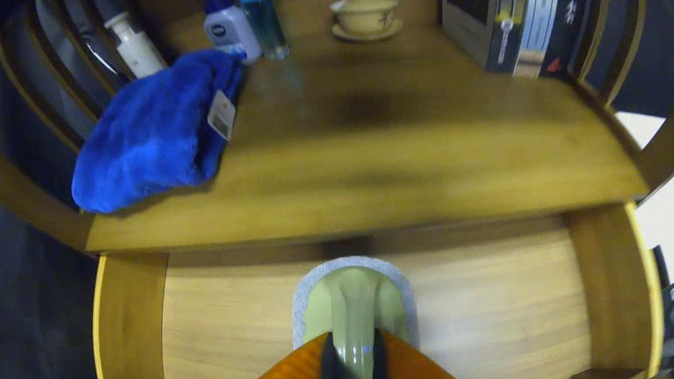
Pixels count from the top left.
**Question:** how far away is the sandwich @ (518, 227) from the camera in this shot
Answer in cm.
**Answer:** I'd need a view that shows the sandwich, and this one doesn't.

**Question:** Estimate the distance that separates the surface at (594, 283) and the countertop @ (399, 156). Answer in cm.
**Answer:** The 3D distance between the surface at (594, 283) and the countertop @ (399, 156) comes to 26.4cm.

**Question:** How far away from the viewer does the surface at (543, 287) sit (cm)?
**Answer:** The distance between the lens and the surface at (543, 287) is 23.9cm.

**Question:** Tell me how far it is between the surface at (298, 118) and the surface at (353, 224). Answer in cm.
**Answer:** The surface at (298, 118) and the surface at (353, 224) are 13.7cm apart.

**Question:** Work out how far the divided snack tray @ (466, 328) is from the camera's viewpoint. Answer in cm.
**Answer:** I can't find the divided snack tray in this picture.

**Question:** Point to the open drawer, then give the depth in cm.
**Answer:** (131, 317), 24.3cm

